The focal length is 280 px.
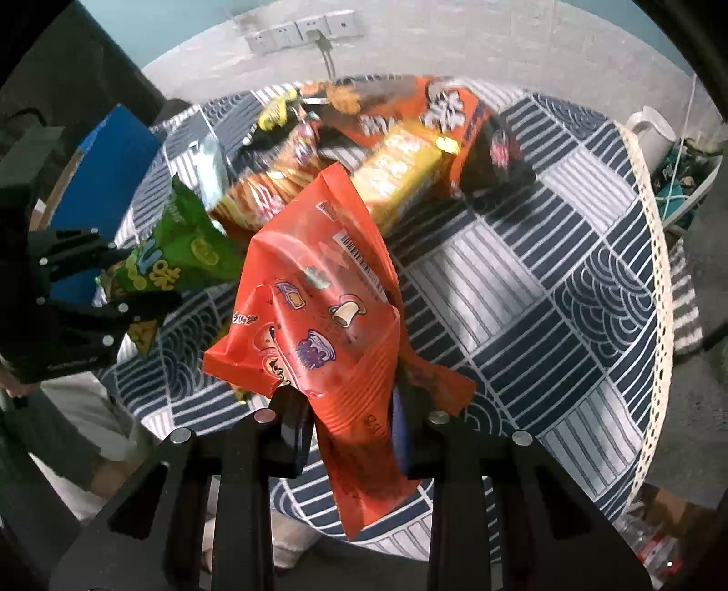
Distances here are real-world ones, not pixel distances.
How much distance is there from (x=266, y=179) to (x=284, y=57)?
0.778m

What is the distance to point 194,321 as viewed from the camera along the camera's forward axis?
21.8cm

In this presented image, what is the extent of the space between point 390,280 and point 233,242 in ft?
0.348

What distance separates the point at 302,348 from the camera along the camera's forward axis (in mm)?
87

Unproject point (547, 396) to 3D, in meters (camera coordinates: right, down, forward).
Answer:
(0.125, 0.065, 0.139)

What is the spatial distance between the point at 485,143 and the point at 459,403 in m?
0.137

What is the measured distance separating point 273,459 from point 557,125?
0.315 m

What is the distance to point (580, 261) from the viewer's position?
0.153 meters

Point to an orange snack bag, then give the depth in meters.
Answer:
[319,296], 0.094 meters

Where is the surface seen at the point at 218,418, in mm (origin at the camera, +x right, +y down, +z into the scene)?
(-98, 91, 175)

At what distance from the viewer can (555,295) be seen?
15.6 cm

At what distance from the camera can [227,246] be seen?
0.159 metres

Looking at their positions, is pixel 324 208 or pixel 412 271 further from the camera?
pixel 412 271

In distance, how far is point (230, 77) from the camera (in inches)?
26.28

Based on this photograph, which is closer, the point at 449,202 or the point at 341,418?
the point at 341,418

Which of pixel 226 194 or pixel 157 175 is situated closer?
pixel 226 194

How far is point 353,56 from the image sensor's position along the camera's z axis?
1.854 ft

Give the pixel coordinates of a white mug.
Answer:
(651, 132)

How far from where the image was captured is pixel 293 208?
10.2cm
